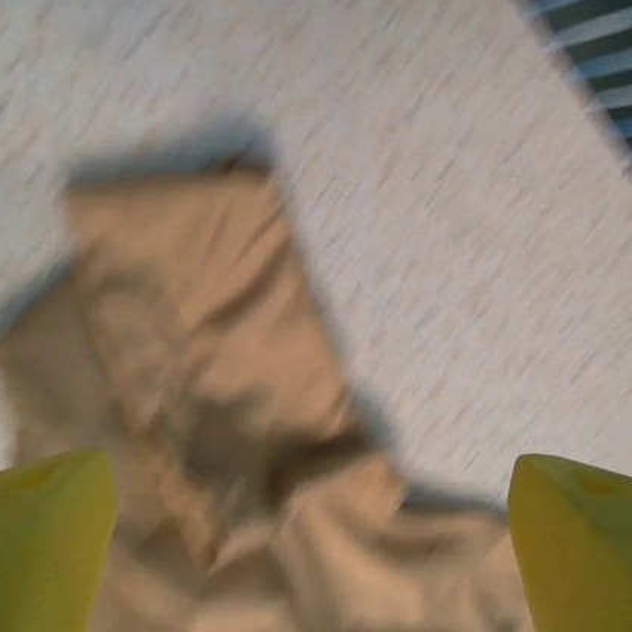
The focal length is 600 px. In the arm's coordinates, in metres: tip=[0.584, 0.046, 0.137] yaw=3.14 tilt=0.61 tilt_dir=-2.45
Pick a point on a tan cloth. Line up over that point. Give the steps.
Tan cloth: at (177, 353)
Spot straight below the gripper: (144, 338)
Gap right in the picture ≈ 0.010 m
Gap up in the picture ≈ -0.005 m
Picture right, in the arm's axes = (cos(yaw), sin(yaw)) = (cos(3.14), sin(3.14)) = (-1.000, 0.002)
Picture up, in the arm's axes = (-sin(yaw), cos(yaw)) = (-0.002, -1.000)
Move = gap right × picture right + gap up × picture up = 0.010 × (-1.000, 0.002) + (-0.005) × (-0.002, -1.000) = (-0.010, 0.005) m
Goal = tip + move = (0.584, 0.046) + (-0.010, 0.005) = (0.574, 0.051) m
Length of the move = √((-0.010)² + 0.005²) = 0.011 m
Lined up to begin with (within 0.02 m)? 0.011 < 0.02, so yes
